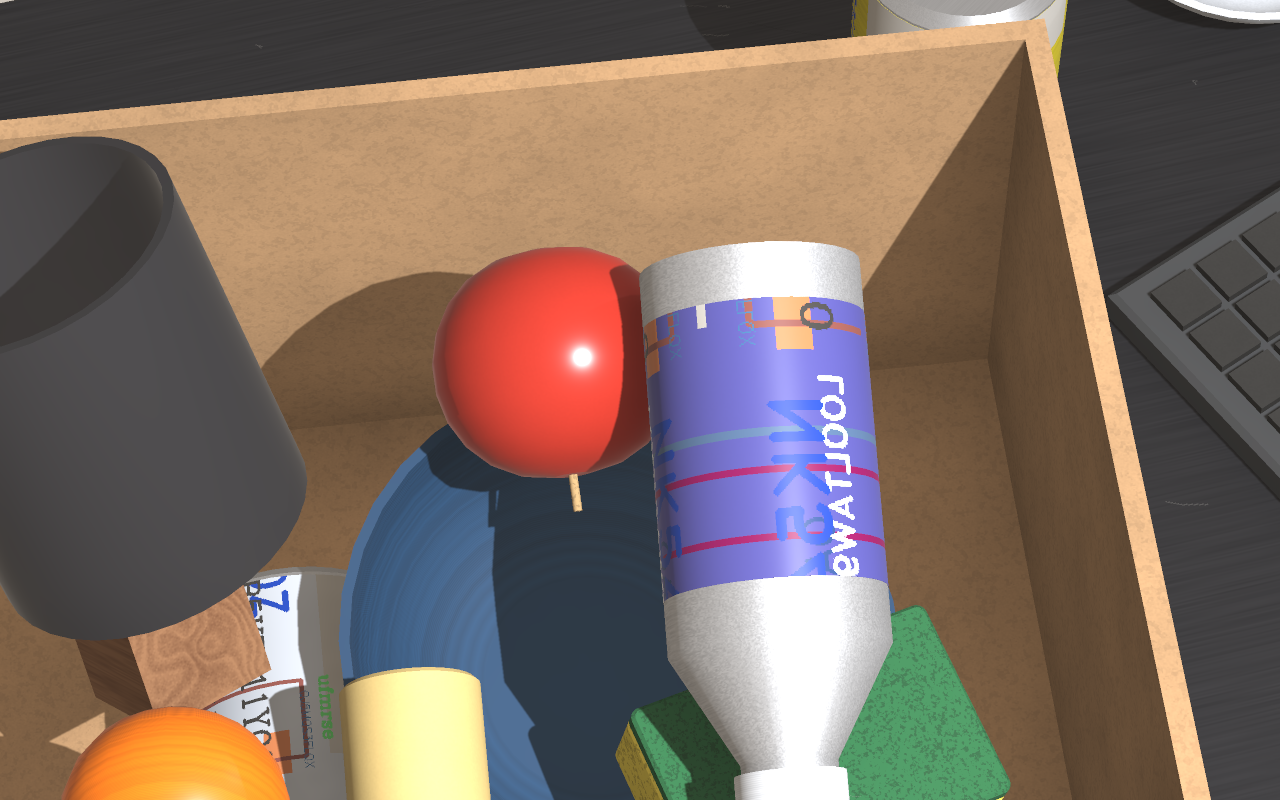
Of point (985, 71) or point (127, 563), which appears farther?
point (985, 71)

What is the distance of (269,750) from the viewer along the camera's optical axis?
3.655 feet

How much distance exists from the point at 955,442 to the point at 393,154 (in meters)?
0.22

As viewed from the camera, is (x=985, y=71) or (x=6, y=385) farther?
(x=985, y=71)

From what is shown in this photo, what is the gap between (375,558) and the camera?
44.40 inches

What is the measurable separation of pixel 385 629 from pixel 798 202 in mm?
179

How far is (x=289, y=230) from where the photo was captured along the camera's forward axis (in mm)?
1165

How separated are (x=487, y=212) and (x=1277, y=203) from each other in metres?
0.28

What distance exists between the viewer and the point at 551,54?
1339mm

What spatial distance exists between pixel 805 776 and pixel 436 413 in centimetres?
26.5

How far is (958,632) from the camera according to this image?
121.5 centimetres

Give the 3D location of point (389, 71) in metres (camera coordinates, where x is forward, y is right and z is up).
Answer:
(1.336, -0.084, 0.110)

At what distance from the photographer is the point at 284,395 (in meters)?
1.24

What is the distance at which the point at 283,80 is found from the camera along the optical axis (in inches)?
52.52

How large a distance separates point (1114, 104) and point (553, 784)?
0.33 metres

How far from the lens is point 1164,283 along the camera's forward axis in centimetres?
127.0

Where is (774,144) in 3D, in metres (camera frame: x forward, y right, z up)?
(1.156, 0.039, 0.074)

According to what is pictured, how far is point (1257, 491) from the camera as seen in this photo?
1.25 m

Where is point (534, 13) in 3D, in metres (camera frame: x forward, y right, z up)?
(1.348, -0.036, 0.131)

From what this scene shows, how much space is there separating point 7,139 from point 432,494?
0.16 m
